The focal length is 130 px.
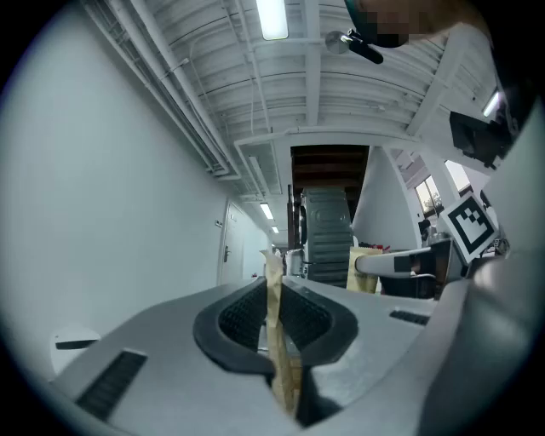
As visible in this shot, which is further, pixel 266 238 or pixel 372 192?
pixel 266 238

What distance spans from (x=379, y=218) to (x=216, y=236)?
271.2 centimetres

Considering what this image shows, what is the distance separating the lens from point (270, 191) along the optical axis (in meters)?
3.040

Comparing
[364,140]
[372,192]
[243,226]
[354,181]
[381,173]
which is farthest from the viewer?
[243,226]

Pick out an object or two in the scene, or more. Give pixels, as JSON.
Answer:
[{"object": "thin tan toothbrush", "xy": [275, 341]}]

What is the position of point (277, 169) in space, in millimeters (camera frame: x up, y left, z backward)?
(790, -80, -2116)

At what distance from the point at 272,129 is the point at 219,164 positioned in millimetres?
970

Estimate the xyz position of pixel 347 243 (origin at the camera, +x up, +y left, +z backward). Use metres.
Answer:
(-0.272, -0.730, -1.145)

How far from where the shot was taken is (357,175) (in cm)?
200.3

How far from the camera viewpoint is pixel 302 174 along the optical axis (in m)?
2.107

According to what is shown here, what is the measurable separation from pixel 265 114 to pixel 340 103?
3.213 feet

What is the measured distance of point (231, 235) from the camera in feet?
8.517

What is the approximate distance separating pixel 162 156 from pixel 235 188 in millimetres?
1749

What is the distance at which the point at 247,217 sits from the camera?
3.464 meters

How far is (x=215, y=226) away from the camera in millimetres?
2076

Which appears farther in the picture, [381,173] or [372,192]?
[372,192]

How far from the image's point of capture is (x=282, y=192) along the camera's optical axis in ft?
9.269

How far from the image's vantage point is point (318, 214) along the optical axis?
1284 millimetres
